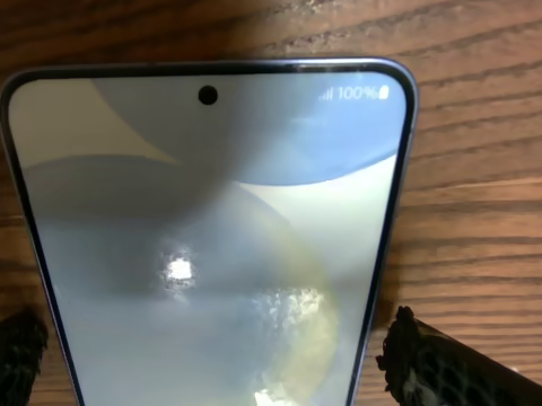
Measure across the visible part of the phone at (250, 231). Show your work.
True size ≈ 7.8 cm
Opposite edges: (31, 231), (390, 231)
Size in the image = 390 − 31 = 359 px
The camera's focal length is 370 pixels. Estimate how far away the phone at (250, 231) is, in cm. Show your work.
Distance = focal length × true size ÷ size in the image = 370 × 7.8 ÷ 359 = 8.0 cm
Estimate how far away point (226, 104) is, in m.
0.07
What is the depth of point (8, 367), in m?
0.08
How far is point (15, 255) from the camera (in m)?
0.09
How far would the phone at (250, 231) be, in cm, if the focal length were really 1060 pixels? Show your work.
Distance = focal length × true size ÷ size in the image = 1060 × 7.8 ÷ 359 = 23.0 cm
